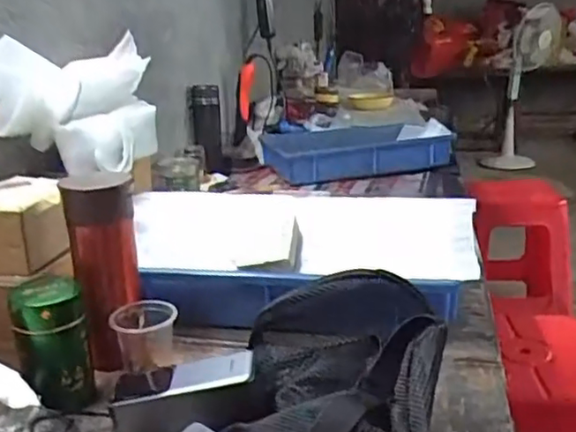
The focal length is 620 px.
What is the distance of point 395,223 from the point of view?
2.633ft

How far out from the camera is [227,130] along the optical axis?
4.847 ft

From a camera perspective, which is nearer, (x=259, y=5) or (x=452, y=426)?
(x=452, y=426)

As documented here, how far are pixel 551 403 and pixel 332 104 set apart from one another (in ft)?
4.337

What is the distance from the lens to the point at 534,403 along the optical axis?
2.814ft

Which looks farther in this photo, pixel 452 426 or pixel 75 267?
pixel 75 267

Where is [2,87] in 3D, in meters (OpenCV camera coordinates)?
(-0.339, -0.152, 0.732)

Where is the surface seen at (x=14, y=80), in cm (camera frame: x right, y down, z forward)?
(-32.4, -16.1, 73.2)

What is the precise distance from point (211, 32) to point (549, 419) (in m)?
1.077

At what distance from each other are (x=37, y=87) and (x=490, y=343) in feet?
1.991

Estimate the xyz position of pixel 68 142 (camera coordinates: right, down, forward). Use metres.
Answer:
(-0.273, -0.092, 0.767)

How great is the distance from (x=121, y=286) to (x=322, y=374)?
0.790 feet

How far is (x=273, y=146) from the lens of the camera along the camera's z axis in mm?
1409

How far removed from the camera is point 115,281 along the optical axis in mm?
662

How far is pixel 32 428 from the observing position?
0.518 m

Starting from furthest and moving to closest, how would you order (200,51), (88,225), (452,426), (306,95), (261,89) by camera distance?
(306,95) > (261,89) > (200,51) > (88,225) > (452,426)

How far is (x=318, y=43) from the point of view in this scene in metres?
2.605

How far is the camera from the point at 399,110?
228.0cm

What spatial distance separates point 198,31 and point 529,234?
3.950 ft

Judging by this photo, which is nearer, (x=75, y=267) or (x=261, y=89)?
(x=75, y=267)

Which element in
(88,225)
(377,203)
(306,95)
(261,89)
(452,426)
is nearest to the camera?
(452,426)

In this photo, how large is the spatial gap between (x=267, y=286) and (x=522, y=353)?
497 millimetres

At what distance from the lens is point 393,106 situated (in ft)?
7.483
